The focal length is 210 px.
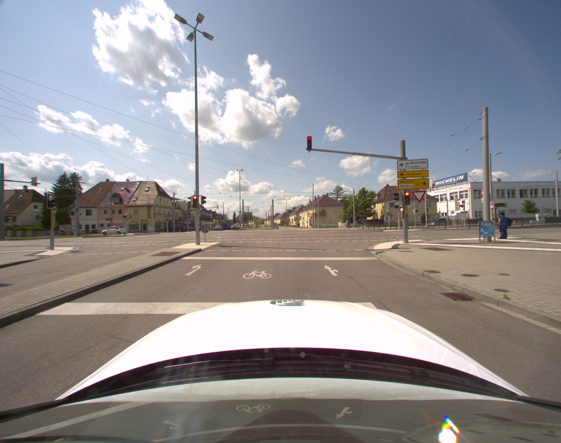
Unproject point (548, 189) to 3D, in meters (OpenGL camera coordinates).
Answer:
(66.11, 7.65, -52.53)

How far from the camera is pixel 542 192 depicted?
170 ft

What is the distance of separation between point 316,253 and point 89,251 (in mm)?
13264

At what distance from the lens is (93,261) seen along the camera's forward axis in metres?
8.67

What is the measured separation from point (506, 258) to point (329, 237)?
11144mm

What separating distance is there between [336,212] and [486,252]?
5557 cm

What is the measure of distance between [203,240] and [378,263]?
44.9ft

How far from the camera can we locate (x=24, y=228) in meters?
43.1

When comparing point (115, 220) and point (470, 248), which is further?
point (115, 220)

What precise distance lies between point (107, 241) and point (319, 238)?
1854 centimetres

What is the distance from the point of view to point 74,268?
7.37m

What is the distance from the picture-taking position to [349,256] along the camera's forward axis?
9.23 m

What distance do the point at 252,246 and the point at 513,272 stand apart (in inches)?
413

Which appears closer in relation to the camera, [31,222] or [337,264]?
[337,264]

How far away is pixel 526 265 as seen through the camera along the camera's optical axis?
6.11 m

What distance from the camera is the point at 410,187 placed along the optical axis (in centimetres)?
1268

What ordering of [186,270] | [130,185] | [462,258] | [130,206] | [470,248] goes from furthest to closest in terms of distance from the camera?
[130,185], [130,206], [470,248], [462,258], [186,270]

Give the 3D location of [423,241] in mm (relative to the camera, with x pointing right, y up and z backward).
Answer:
(8986, -1342, -13557)

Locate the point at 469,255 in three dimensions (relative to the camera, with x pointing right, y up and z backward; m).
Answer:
(6.98, -1.31, -7.91)

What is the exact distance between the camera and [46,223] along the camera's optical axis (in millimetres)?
45656

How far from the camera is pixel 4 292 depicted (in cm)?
484

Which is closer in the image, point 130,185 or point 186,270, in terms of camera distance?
point 186,270

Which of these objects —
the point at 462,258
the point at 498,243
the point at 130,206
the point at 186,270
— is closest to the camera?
the point at 186,270
